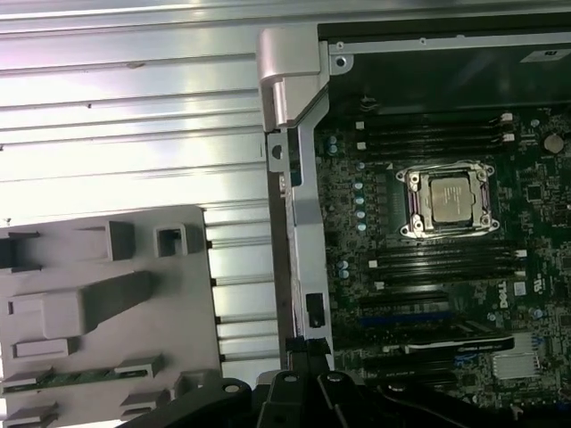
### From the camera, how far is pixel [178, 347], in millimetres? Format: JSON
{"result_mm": 359}

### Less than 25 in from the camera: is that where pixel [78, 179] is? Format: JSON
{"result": true}

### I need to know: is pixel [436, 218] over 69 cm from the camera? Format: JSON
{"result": false}

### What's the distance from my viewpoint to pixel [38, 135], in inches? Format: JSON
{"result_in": 14.6}

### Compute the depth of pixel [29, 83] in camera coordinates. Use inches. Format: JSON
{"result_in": 14.7}

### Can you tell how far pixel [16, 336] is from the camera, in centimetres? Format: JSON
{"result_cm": 35.3}

